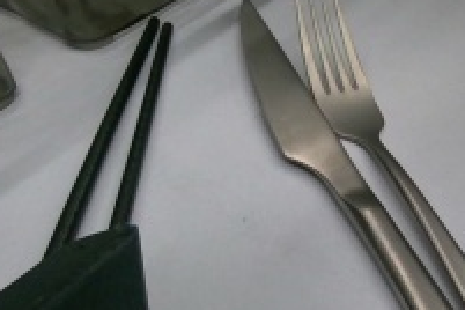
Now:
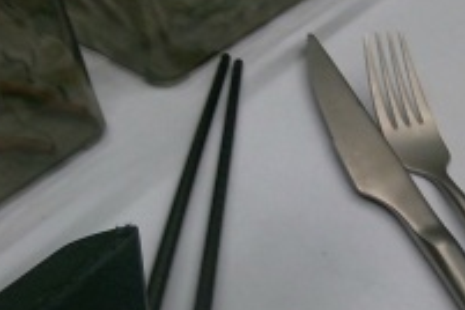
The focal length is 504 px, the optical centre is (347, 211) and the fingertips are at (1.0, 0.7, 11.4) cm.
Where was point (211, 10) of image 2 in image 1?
out of view
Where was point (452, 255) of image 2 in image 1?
[378, 221]
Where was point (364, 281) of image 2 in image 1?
[284, 246]
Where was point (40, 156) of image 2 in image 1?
out of view
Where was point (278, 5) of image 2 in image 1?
out of view
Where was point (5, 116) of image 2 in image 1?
out of view
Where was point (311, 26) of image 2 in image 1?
out of view
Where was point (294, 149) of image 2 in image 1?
[221, 113]
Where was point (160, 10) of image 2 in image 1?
out of view
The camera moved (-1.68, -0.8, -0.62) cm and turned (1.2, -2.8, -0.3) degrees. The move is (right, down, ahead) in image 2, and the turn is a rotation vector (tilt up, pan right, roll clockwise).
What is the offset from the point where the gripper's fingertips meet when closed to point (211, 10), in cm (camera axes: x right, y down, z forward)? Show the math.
Match in image 1: out of view, so can't triangulate
Depth by eye ≈ 21.1 cm
Right of the camera = (x - centre x) × depth / focal length = (211 - 347) × 21.1 / 504 = -5.7 cm
Down from the camera = (y - centre y) × depth / focal length = (10 - 211) × 21.1 / 504 = -8.4 cm
From the fingertips = (right, down, depth) - fingertips = (-5.7, -8.4, 21.1) - (1.0, 0.7, 11.4) = (-6.7, -9.1, 9.7) cm
Would the fingertips close on that exact spot? no
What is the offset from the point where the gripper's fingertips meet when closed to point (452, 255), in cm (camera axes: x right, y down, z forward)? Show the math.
Match in image 1: (378, 221)
Lens distortion: small
Without the rotation = (378, 221) rotated by (-1.2, 2.8, 0.3) degrees = (403, 232)
Parallax in x = 403 - 452 = -49 px
Pixels from centre = 403 - 347 = 56 px
Depth = (focal length × move right - pixels from centre × move ahead) / parallax = (504 × (-1.68) - 56 × (-0.62)) / (-49) = (-846.72 - (-34.72)) / (-49) = -812 / (-49) = 16.6 cm
Right of the camera = (x - centre x) × depth / focal length = (452 - 347) × 16.6 / 504 = 3.5 cm
Down from the camera = (y - centre y) × depth / focal length = (255 - 211) × 16.6 / 504 = 1.4 cm
From the fingertips = (right, down, depth) - fingertips = (3.5, 1.4, 16.6) - (1.0, 0.7, 11.4) = (2.5, 0.7, 5.2) cm
Would the fingertips close on that exact spot? no
